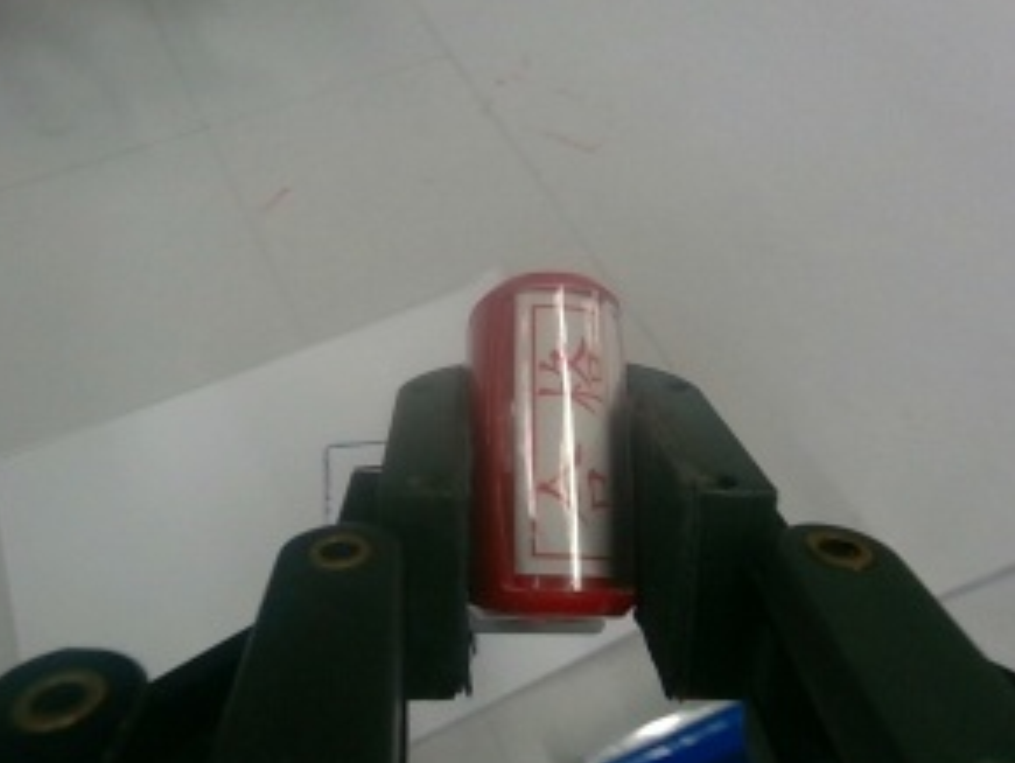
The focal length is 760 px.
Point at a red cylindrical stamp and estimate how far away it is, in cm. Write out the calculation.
Location: (551, 554)
Edge pixels: (548, 274), (553, 613)
Span in pixels = √((553 - 548)² + (613 - 274)²) = 339 px
Real span ≈ 4.1 cm
Distance = focal length × real span / span in pixels = 760 × 4.1 / 339 = 9.2 cm
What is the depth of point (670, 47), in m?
0.286
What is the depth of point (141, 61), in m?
0.269
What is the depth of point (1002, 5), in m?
0.309
